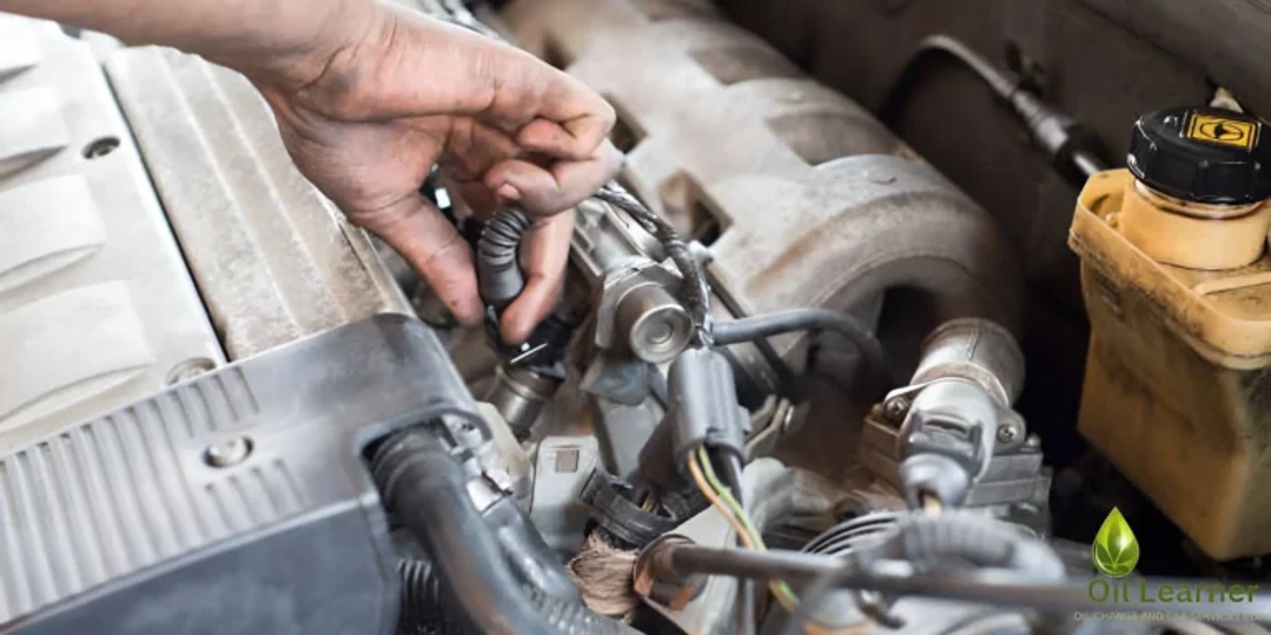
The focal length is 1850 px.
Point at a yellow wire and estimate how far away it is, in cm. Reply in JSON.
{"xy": [737, 521], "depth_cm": 61.8}
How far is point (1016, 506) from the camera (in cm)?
72.4
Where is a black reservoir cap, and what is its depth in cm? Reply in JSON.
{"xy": [1203, 156], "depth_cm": 66.5}
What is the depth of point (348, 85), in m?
0.72
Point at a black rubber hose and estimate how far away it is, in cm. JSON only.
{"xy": [810, 324], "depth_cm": 77.8}
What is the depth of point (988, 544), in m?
0.55
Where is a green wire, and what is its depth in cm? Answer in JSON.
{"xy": [742, 518], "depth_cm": 61.9}
